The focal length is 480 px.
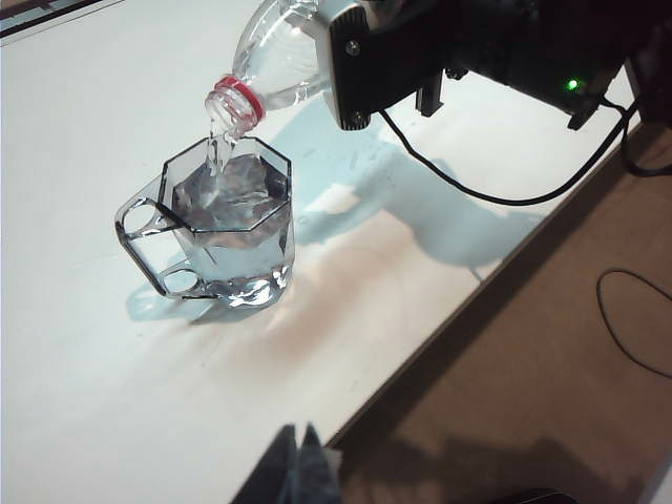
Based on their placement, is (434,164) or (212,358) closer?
(212,358)

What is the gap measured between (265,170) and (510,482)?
1007 millimetres

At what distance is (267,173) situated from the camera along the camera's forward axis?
308mm

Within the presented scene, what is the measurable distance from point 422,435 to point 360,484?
177 millimetres

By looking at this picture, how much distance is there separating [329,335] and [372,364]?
1.46 inches

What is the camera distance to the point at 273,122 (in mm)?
469

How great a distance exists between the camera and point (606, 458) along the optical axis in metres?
1.083

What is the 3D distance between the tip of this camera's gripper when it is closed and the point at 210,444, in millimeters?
228

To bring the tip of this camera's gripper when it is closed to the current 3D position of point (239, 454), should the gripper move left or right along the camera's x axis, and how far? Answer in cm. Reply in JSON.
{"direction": "left", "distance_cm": 5.5}

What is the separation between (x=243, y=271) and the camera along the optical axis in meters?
0.308

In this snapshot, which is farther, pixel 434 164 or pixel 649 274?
pixel 649 274

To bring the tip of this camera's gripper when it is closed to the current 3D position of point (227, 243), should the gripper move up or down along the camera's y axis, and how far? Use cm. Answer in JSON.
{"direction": "up", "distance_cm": 4.4}

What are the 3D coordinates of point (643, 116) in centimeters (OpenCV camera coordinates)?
(16.8, -7.8, 27.0)

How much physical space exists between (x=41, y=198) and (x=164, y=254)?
0.125 m

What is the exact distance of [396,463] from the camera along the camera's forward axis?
1.053m

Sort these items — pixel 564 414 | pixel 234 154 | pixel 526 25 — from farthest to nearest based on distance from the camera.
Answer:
pixel 564 414 > pixel 234 154 > pixel 526 25

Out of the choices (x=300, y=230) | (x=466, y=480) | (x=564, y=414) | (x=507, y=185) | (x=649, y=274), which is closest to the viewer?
(x=300, y=230)

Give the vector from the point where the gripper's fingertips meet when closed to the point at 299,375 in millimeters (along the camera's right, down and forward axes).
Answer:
(-21, 45, 228)

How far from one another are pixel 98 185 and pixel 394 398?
0.891 metres

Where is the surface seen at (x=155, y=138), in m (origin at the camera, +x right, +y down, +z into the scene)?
(-0.177, -0.108, 0.449)

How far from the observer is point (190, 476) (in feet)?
0.934

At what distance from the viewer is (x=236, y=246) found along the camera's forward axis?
0.284m

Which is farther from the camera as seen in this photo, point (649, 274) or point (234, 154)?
point (649, 274)

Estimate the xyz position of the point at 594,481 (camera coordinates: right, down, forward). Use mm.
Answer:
(550, 503, 1053)

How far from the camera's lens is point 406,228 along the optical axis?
40.0 centimetres

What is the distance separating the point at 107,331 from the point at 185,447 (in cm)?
10.3

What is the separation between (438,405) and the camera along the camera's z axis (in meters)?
1.129
